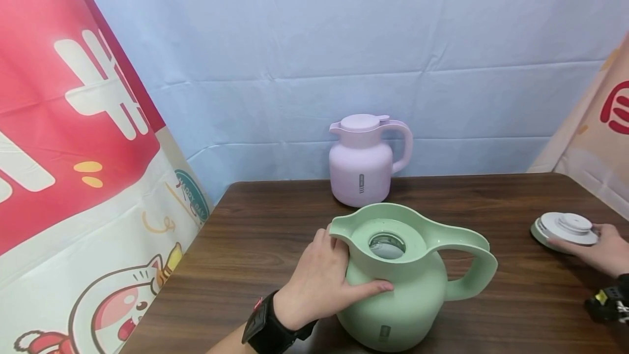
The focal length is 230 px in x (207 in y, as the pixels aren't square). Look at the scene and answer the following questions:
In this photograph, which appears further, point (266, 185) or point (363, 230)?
point (266, 185)

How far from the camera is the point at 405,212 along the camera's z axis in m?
0.303

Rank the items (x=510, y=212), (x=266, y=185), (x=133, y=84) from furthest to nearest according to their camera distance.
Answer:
(x=266, y=185) → (x=510, y=212) → (x=133, y=84)

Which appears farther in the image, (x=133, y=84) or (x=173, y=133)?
(x=173, y=133)

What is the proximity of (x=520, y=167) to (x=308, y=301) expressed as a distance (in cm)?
71.5

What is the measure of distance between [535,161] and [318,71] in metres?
0.629

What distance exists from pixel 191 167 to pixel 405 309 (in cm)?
67.8

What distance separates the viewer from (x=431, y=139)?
0.624 meters

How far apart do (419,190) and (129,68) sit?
76.3 centimetres

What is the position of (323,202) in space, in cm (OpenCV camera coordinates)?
(4.4, 8.3, 69.1)

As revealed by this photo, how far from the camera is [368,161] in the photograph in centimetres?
53.8

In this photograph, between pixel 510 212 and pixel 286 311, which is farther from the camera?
pixel 510 212

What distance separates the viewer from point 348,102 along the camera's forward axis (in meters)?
0.584

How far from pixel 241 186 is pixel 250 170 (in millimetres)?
69

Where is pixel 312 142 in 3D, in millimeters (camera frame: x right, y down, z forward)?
(12, -112, 687)

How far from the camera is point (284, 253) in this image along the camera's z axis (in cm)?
56.3

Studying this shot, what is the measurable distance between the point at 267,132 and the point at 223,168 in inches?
8.60

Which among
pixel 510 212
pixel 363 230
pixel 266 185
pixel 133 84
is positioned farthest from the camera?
pixel 266 185

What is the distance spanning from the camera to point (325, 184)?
29.66 inches

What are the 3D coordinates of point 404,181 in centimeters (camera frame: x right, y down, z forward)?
(28.8, 1.8, 70.6)

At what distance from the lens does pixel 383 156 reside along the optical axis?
551mm

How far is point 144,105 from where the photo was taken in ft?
1.751

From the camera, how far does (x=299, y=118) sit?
2.064 feet
